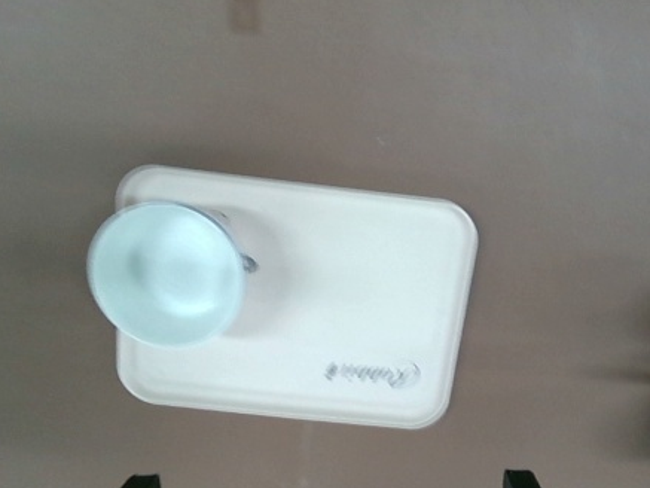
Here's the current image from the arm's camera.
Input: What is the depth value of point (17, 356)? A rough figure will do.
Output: 55 centimeters.
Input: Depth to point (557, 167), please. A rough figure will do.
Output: 49 centimeters.
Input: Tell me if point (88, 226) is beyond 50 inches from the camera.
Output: No.
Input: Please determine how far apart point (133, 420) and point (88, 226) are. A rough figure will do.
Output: 19 centimeters.
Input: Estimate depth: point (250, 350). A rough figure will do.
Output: 54 centimeters.
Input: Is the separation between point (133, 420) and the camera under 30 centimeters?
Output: No.
